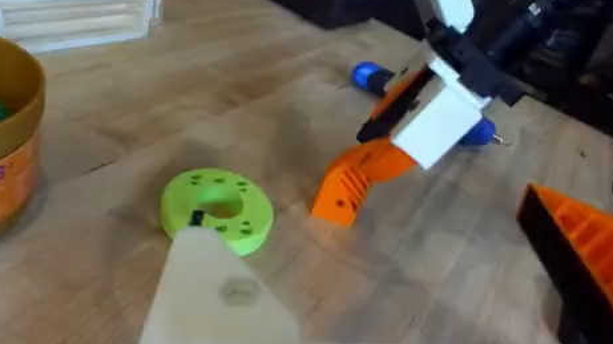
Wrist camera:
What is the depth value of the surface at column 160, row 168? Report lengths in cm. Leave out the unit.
42.9
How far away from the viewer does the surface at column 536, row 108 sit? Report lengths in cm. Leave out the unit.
89.4
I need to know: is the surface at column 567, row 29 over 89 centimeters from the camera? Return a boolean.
true
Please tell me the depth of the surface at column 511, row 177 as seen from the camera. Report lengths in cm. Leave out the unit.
63.2
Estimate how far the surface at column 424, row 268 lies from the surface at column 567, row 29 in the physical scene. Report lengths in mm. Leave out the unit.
1728
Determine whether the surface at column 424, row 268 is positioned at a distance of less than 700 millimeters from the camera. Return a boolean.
true
